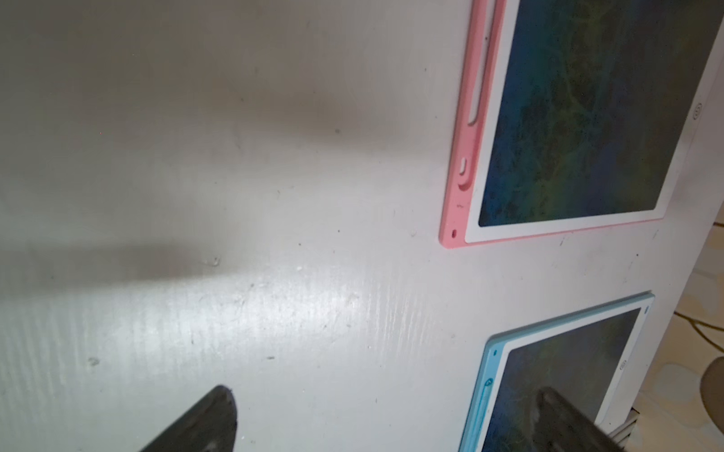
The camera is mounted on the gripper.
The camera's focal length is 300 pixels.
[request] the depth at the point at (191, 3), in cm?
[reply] 10.1 cm
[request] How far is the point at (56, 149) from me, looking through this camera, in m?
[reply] 0.099 m
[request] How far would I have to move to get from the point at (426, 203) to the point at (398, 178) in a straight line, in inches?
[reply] 0.9 in
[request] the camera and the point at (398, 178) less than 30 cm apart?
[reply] yes
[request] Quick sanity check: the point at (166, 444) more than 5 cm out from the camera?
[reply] yes
